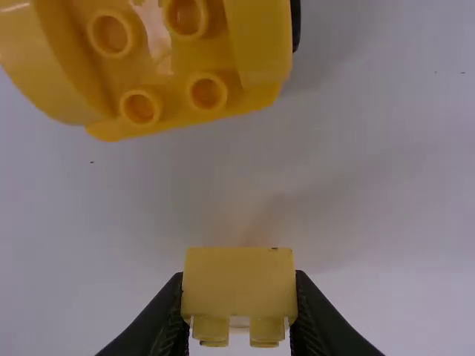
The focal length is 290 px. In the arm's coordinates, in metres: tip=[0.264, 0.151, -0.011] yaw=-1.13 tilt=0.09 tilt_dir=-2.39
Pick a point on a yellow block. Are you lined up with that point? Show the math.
Yellow block: at (121, 68)
Spot straight below the gripper: (240, 288)
Offset right in the image ≈ -0.024 m
Offset up in the image ≈ 0.068 m
Image right, in the arm's axes = (cos(yaw), sin(yaw)) = (cos(-1.13), sin(-1.13)) = (0.427, -0.904)
Image up, in the arm's axes = (-sin(yaw), cos(yaw)) = (0.904, 0.427)
Move = offset right × image right + offset up × image up = -0.024 × (0.427, -0.904) + 0.068 × (0.904, 0.427) = (0.051, 0.051) m
Goal = tip + move = (0.264, 0.151) + (0.051, 0.051) = (0.315, 0.202) m
Distance to move = √(0.051² + 0.051²) = 0.072 m
Lined up (within 0.02 m)? 0.072 ≥ 0.02, so no
